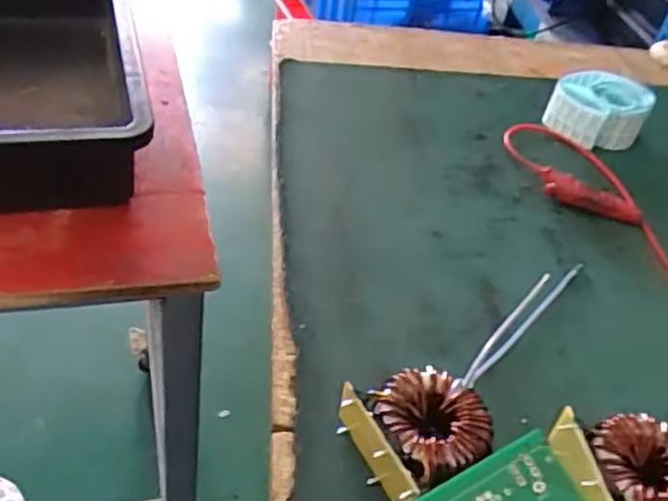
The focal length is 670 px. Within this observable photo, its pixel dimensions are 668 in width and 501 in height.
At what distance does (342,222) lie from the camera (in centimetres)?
54.2

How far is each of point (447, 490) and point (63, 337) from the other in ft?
3.423

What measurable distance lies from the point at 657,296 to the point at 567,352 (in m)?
0.113

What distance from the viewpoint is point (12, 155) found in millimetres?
461

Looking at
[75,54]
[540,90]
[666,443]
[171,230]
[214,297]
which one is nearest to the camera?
[666,443]

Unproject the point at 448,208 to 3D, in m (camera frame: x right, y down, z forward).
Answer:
(0.101, -0.037, 0.606)

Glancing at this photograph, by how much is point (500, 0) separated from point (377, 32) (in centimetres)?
93.3

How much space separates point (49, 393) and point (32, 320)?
133mm

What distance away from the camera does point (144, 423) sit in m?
1.193

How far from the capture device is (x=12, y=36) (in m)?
0.690

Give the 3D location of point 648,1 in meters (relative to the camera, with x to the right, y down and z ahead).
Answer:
(0.646, -0.513, 1.450)

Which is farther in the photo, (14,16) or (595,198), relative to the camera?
(14,16)

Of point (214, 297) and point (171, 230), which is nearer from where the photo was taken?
point (171, 230)

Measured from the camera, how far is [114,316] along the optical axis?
1.190m

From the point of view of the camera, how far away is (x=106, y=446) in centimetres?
117.1

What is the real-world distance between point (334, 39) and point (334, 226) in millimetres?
353

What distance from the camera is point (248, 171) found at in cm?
183.0

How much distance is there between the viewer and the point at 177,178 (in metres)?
0.574

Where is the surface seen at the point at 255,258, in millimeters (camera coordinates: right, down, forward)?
(-199, 21, 1685)

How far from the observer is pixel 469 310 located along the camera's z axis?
0.513 metres

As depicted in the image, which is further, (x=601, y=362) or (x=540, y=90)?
(x=540, y=90)

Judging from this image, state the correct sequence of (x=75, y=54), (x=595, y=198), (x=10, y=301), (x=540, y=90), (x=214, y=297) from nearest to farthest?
1. (x=10, y=301)
2. (x=595, y=198)
3. (x=75, y=54)
4. (x=540, y=90)
5. (x=214, y=297)

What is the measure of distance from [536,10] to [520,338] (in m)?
1.251
